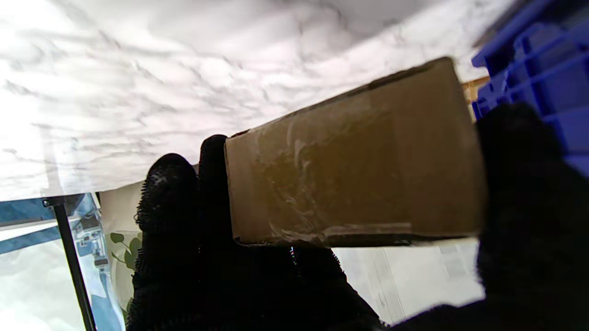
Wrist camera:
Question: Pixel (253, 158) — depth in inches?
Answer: Looking through the camera, pixel (253, 158) is about 3.4 inches away.

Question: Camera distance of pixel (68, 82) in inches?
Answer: Along the camera's viewing axis, pixel (68, 82) is 5.9 inches out.

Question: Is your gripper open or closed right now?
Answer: Closed around an object

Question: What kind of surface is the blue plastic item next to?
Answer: It is next to a white surface with grey marbling.

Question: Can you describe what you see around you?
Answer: A brown cardboard box with clear tape on it is held between black gripper fingers. Behind it is a white marbled surface, with a blue plastic crate at the right edge. A window and some green leaves show in the lower left.

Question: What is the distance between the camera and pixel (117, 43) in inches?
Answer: Pixel (117, 43) appears at a camera distance of 5.1 inches.

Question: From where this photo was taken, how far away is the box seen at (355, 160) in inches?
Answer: The z-distance from the camera to the box seen at (355, 160) is 2.7 inches.

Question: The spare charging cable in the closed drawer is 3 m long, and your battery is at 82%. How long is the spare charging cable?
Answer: 3 m

